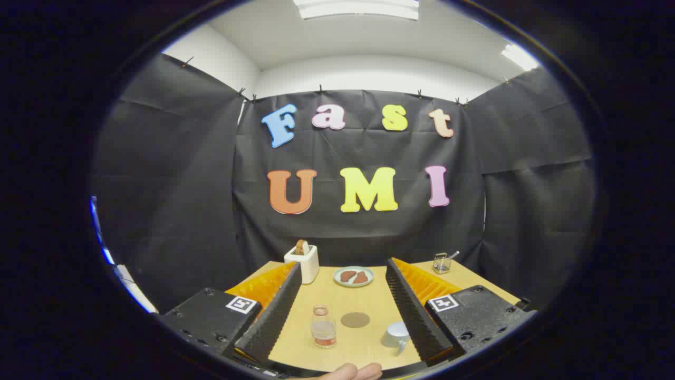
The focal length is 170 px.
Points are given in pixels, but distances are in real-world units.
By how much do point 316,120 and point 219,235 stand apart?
1.06 m

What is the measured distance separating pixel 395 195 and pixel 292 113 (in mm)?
972

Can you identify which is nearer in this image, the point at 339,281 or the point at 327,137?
the point at 339,281

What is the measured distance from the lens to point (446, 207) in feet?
3.28

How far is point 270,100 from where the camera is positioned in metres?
1.09

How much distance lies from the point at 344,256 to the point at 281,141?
93.9 cm

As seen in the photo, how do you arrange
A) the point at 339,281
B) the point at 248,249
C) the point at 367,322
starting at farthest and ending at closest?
1. the point at 248,249
2. the point at 339,281
3. the point at 367,322

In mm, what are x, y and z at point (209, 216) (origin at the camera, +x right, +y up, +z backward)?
(-773, -133, -786)

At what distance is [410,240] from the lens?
0.98 metres

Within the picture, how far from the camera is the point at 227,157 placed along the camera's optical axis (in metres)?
0.93

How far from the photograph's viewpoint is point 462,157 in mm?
1024

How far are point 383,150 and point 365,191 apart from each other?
0.33 m

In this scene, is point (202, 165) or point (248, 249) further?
point (248, 249)

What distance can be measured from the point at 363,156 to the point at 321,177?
0.30m

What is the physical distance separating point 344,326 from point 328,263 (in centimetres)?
58.4

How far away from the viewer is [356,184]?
3.379 feet

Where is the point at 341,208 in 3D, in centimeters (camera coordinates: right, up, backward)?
(-0.4, -8.0, -101.1)

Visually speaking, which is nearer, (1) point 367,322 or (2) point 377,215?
(1) point 367,322

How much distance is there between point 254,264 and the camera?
98.4 centimetres

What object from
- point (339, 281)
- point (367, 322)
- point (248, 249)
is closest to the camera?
point (367, 322)

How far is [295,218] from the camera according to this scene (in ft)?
3.29

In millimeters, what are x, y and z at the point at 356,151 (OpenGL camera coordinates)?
(92, 330, -1055)

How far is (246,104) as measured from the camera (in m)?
1.06
